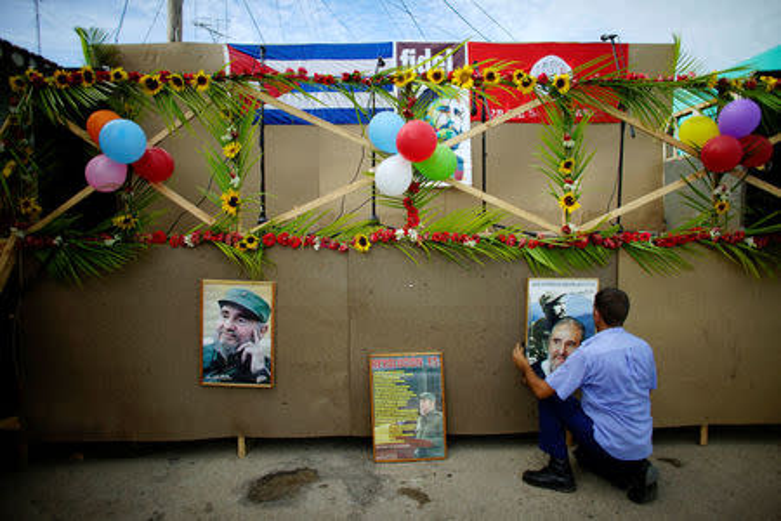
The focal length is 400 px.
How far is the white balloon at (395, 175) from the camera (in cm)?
274.4
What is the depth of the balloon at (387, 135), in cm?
274.0
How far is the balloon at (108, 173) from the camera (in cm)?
280.1
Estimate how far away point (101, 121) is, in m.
2.803
